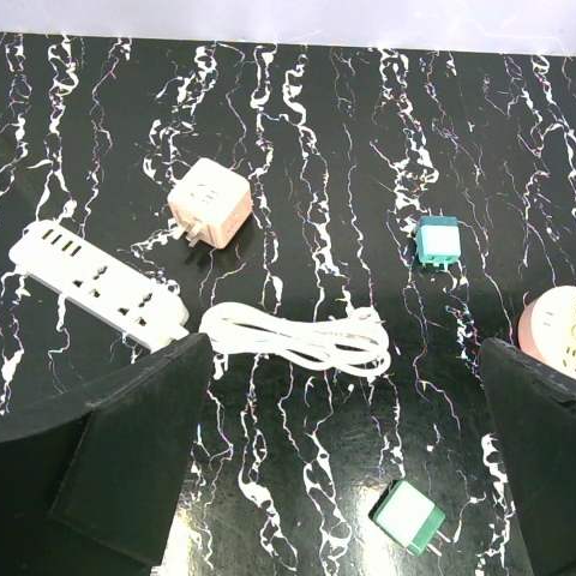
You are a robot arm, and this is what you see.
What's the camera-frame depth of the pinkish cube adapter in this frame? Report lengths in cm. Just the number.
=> 42.8
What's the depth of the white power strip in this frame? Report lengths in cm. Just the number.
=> 41.2
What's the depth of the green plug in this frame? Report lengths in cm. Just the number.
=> 37.6
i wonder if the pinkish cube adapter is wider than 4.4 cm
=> Yes.
